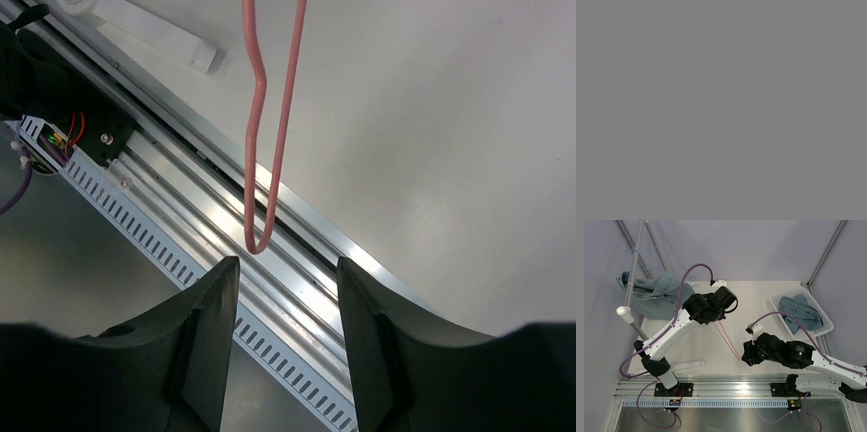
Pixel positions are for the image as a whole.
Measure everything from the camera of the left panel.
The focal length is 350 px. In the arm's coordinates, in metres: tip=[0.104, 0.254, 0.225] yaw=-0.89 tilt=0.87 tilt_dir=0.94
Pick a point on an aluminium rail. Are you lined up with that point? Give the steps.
Aluminium rail: pixel (181, 180)
Where the gripper would land, going straight down: (353, 230)
Gap right in the image ≈ -0.191 m
Gap up in the image ≈ 0.055 m
Image right, in the arm's axes = (cos(yaw), sin(yaw)) = (cos(-0.89), sin(-0.89)) = (0.629, -0.777)
Image up, in the arm's axes = (-sin(yaw), cos(yaw)) = (0.777, 0.629)
Move = gap right × image right + gap up × image up = -0.191 × (0.629, -0.777) + 0.055 × (0.777, 0.629) = (-0.077, 0.183) m
New position = tip + move = (0.104, 0.254) + (-0.077, 0.183) = (0.027, 0.437) m
Distance to move = √((-0.077)² + 0.183²) = 0.199 m
Lined up (within 0.02 m)? 0.199 ≥ 0.02, so no
